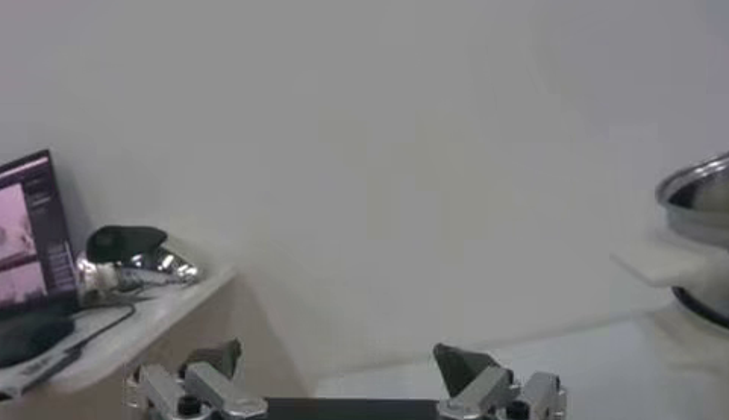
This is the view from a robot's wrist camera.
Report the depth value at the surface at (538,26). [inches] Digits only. 25.9
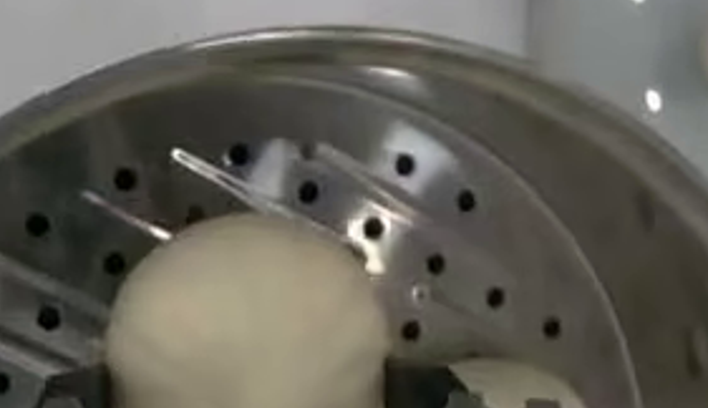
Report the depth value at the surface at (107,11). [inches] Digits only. 14.7
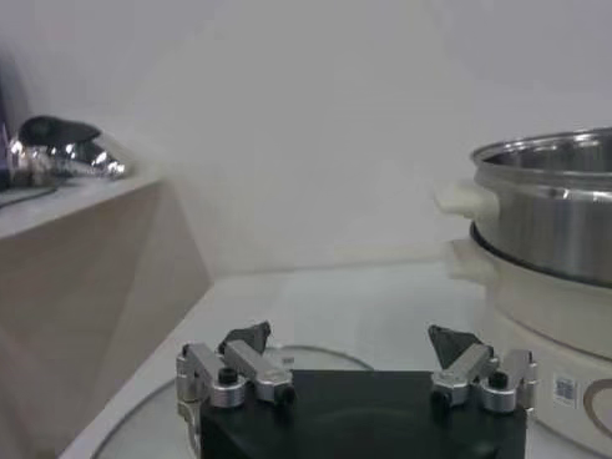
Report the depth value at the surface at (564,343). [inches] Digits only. 11.5
